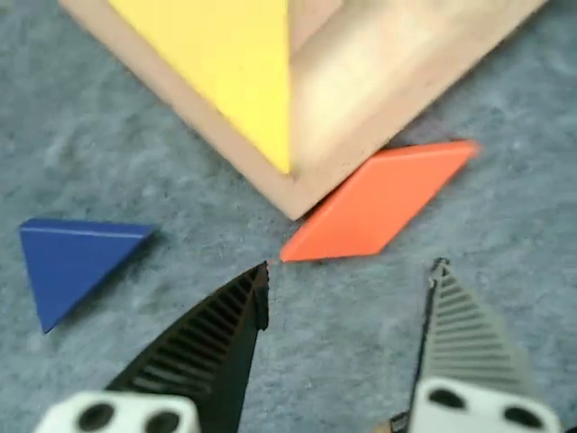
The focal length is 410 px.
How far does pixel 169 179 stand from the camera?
0.14 meters

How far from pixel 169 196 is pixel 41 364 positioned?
0.320ft

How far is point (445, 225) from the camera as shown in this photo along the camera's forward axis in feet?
0.48

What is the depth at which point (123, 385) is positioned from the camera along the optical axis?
0.08 metres

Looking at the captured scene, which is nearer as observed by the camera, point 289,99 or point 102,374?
point 289,99

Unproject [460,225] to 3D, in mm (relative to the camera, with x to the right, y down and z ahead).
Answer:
(61, 3, 145)

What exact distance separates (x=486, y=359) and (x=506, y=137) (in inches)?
3.18

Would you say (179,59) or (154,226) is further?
(154,226)

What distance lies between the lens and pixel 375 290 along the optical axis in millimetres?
156

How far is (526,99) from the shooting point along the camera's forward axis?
12.9cm

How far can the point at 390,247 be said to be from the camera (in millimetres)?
149

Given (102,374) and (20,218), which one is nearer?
(20,218)

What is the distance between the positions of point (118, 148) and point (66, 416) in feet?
0.30

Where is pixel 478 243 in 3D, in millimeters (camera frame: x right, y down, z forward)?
(68, 9, 147)

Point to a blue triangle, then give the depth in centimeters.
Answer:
(72, 261), 14.7 centimeters

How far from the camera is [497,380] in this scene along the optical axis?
0.08m

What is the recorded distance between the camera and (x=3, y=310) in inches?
6.51

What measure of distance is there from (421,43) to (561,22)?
4.2 centimetres
